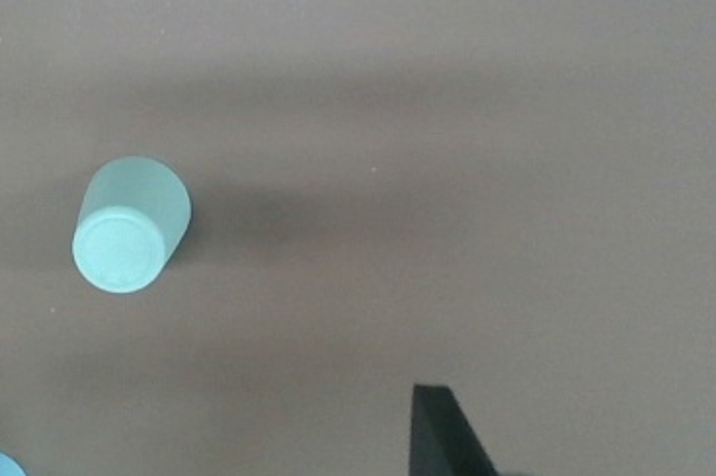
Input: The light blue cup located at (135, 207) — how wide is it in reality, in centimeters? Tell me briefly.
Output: 6.2cm wide.
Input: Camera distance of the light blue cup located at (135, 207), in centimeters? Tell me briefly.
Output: 45.2cm from the camera.
